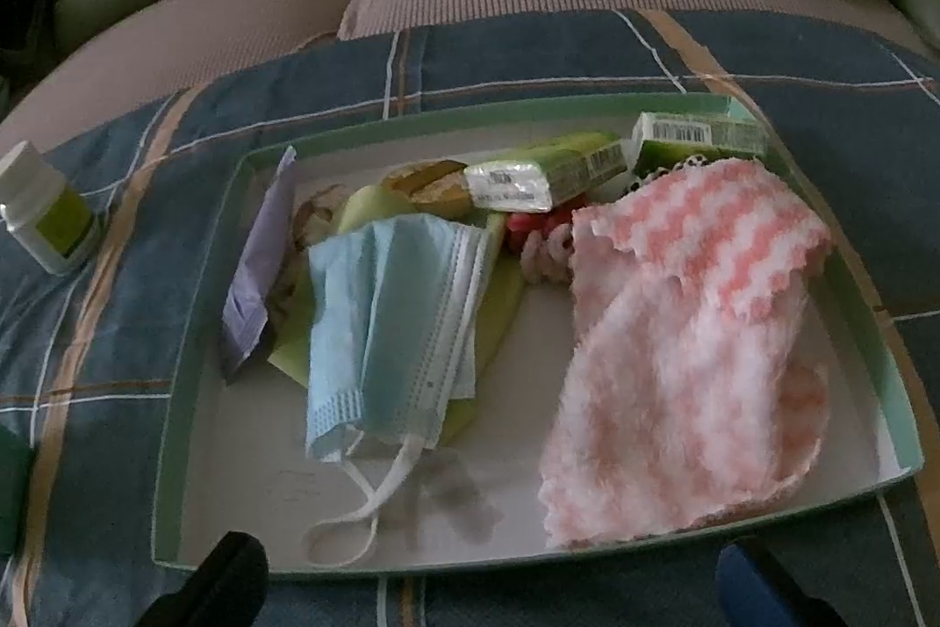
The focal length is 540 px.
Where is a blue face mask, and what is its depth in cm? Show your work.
Position in the image: (400, 285)
Edge pixels: (308, 388), (452, 390)
Span in the image = √((452 - 308)² + (390 - 388)²) = 144 px
Real span ≈ 5.3 cm
Depth = focal length × real span / span in the image = 540 × 5.3 / 144 = 19.9 cm
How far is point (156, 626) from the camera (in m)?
0.070
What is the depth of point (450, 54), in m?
0.367
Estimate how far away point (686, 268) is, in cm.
18.1
